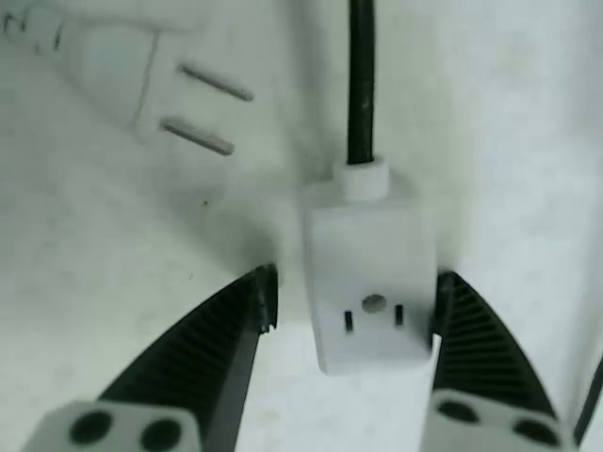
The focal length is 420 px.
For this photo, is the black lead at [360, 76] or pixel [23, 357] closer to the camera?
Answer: black lead at [360, 76]
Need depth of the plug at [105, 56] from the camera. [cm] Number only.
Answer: 8.5
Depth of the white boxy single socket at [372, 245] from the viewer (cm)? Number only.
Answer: 9.2
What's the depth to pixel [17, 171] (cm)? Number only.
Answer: 10.7
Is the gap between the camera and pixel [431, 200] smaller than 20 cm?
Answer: yes
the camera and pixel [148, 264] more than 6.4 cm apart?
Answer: yes
